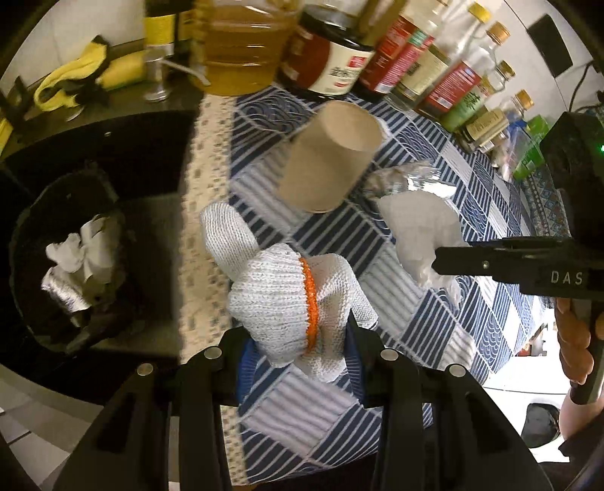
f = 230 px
The range offset of the spot at (280, 145) beyond the spot at (332, 192) is 3 cm.
In this image, the depth of the white knit glove seen at (279, 302) is roughly 9 cm.
The distance of the spot at (263, 345) from the white knit glove seen at (279, 302) is about 2 cm.
